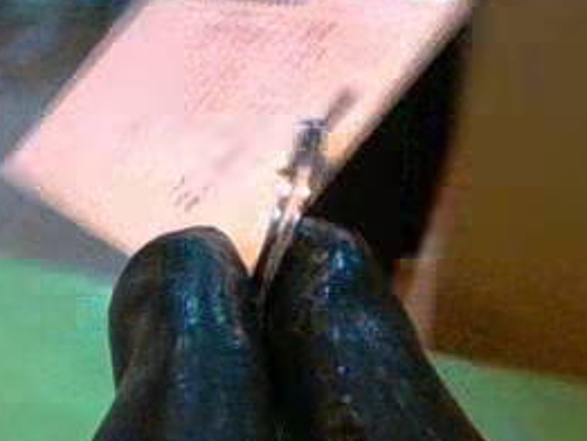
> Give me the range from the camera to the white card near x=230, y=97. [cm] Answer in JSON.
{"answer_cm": 14.0}
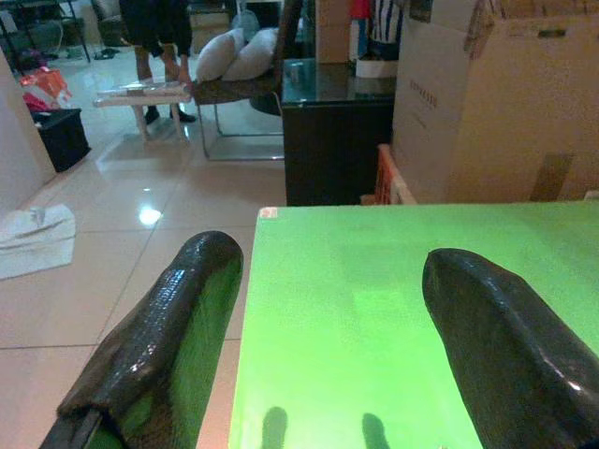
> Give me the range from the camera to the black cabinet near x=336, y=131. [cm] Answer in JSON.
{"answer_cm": 89.7}
